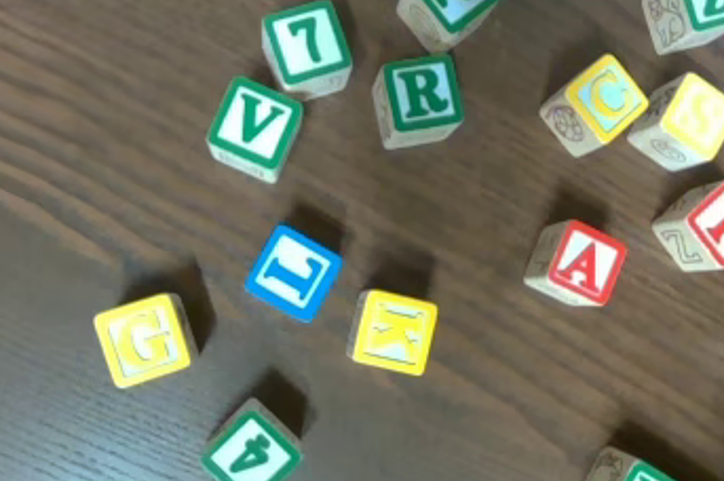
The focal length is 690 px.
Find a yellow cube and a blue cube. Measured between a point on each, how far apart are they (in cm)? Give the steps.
Yellow cube: pixel (142, 328), depth: about 26.4 cm
Blue cube: pixel (298, 268), depth: about 27.4 cm
Gap across the image: about 6.3 cm
Depth gap = 27.4 - 26.4 = 1.0 cm
Distance = sqrt(gap across the image^2 + depth gap^2) = sqrt(6.3^2 + 1.0^2) = 6.4 cm
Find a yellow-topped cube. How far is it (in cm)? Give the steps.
Pixel: (678, 133)
Edges: (650, 101), (719, 147)
Span in the image = sqrt((719 - 650)^2 + (147 - 101)^2) = 83 px
Physical span: about 3.6 cm
Distance = focal length * physical span / span in the image = 690 * 3.6 / 83 = 29.9 cm
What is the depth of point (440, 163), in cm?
31.4
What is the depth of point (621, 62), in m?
0.330
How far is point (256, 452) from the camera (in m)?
0.270
